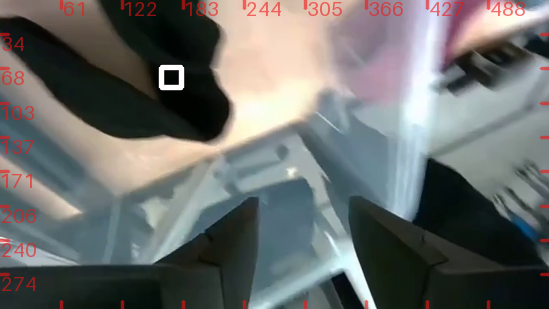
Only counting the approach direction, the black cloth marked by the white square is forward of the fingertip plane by 12cm.
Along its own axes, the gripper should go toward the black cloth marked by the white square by 9cm to the left and 4cm up.
